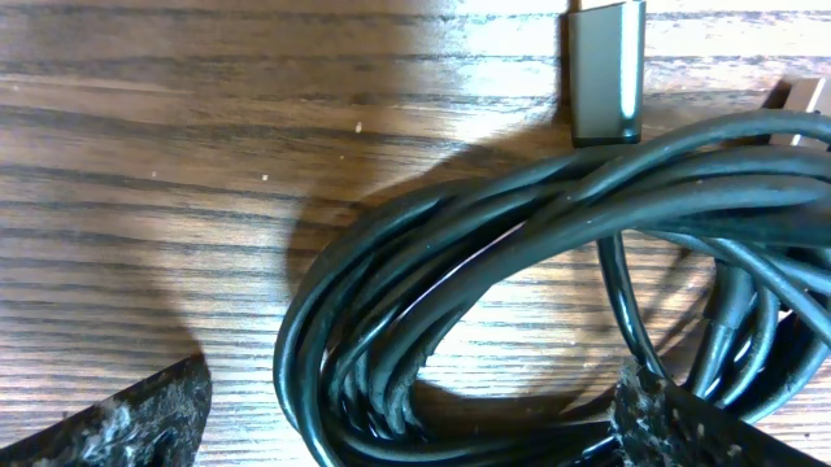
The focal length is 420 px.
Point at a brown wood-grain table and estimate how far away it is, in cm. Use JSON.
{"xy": [155, 155], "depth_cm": 7.2}
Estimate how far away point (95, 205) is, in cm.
7.5
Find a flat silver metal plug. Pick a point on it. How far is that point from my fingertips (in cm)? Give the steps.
Where the fingertips would meet: at (413, 383), depth ≈ 9.5 cm
Flat silver metal plug: at (607, 71), depth ≈ 7.0 cm
Ahead = object depth − fingertip depth = 7.0 − 9.5 = -2.5 cm
Right of the fingertips ≈ 3.3 cm
Down from the fingertips ≈ -6.1 cm
Distance = √(ahead² + right² + down²) = √((-2.5)² + 3.3² + (-6.1)²) = 7.4 cm
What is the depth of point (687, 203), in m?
0.062
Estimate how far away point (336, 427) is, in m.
0.090
